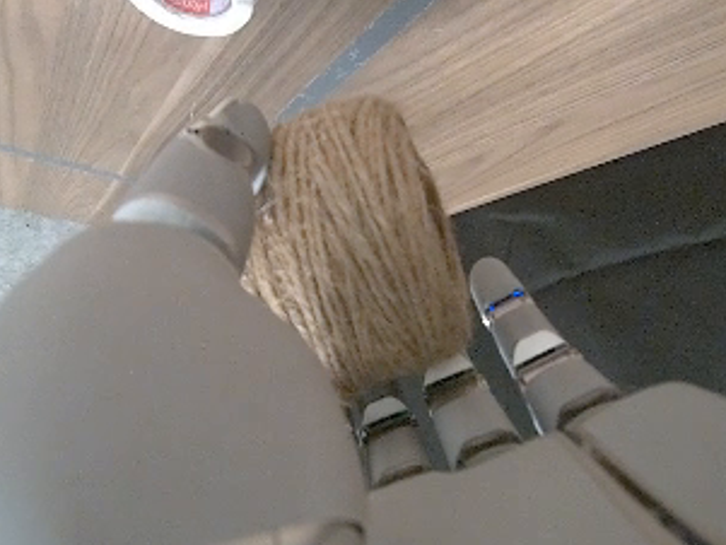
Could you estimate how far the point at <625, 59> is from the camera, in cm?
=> 36.7cm.
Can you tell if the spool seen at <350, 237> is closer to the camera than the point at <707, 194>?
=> Yes.
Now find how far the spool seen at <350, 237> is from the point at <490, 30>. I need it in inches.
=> 10.6in.
